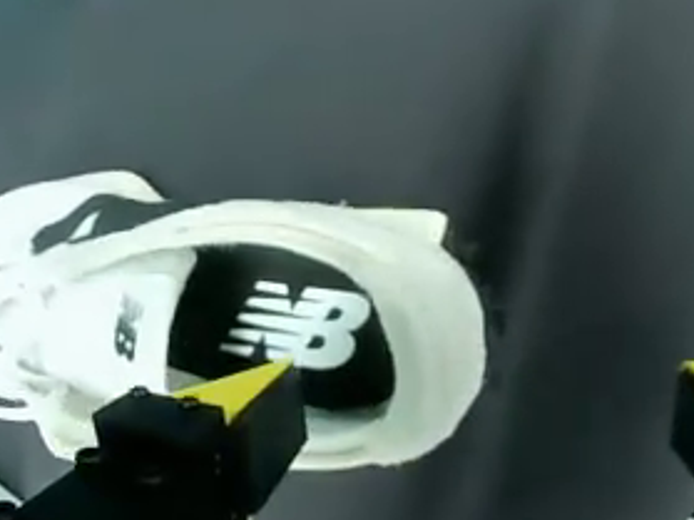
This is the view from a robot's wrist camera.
distance the point at (160, 103) and the point at (608, 379)
[inches] Just the number.
10.0

Which is the far one, the point at (120, 150) or the point at (608, 379)?
point at (120, 150)

Which one is more in the foreground, the point at (125, 108) or the point at (307, 217)?
point at (307, 217)

If I'm looking through this camera, how far away is the point at (635, 207)? [inches] Just the number.
8.2

What's the range from the camera to the point at (108, 379)? [inches] Just the number.
6.1

What's the distance from my viewpoint to the point at (160, 103)? [inches] Just the number.
9.8

The point at (635, 207) is how far from the point at (120, 150)? [inches] Just the number.
10.0

